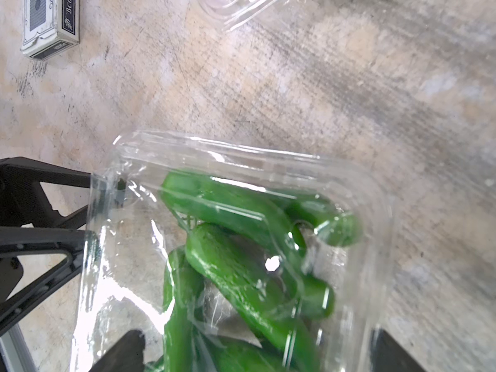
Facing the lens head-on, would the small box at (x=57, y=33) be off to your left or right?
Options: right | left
right
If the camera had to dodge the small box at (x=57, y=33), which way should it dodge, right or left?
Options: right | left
right
